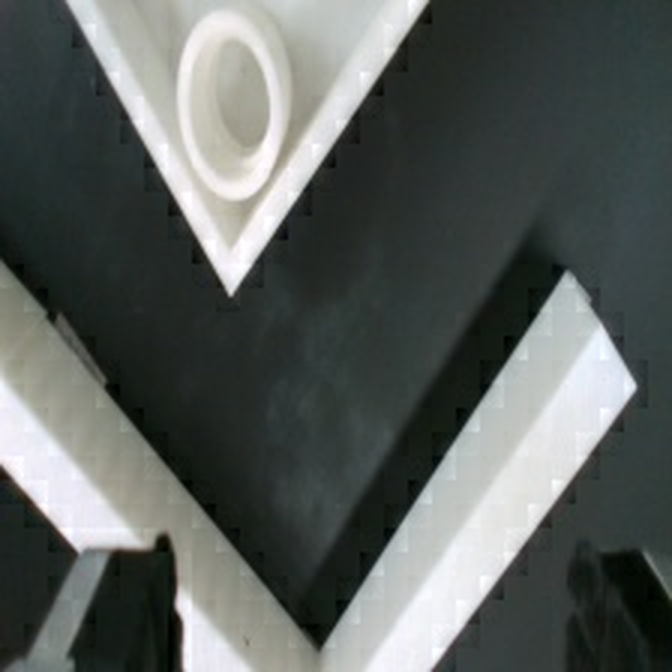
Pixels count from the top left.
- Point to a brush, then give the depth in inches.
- Not in frame
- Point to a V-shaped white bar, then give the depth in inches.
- <511, 421>, 7.1 inches
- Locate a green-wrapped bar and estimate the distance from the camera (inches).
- Green-wrapped bar not found
